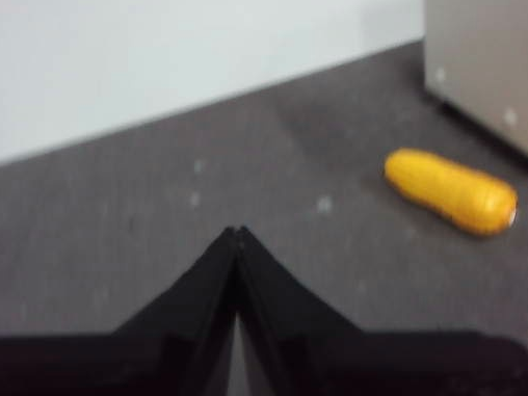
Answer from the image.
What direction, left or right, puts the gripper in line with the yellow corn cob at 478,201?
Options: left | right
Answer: right
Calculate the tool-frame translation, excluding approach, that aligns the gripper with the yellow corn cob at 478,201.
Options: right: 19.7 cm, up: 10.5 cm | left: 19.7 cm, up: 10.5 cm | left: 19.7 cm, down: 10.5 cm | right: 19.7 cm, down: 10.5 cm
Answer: right: 19.7 cm, down: 10.5 cm
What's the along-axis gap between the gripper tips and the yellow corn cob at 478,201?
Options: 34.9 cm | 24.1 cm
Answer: 24.1 cm
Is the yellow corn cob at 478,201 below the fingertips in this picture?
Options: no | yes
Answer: no
